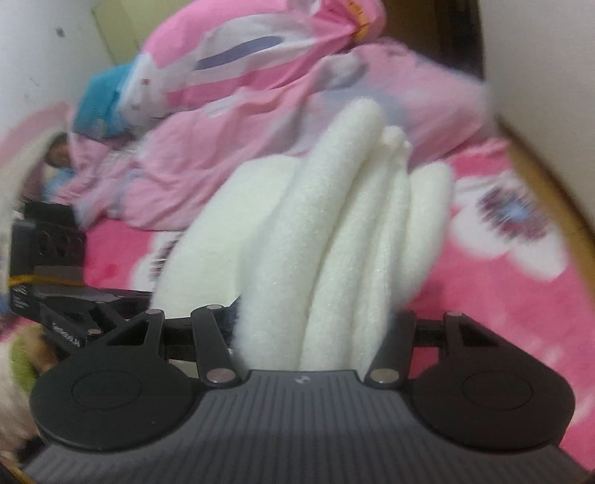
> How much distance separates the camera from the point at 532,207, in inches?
roughly 14.0 inches
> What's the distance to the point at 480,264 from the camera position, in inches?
roughly 12.3 inches
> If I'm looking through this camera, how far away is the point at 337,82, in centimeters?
roughly 52.4 centimeters
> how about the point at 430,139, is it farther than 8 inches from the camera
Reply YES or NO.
YES
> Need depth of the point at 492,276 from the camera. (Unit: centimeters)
roughly 29.5 centimeters
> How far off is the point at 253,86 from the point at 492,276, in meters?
roughly 0.605 meters
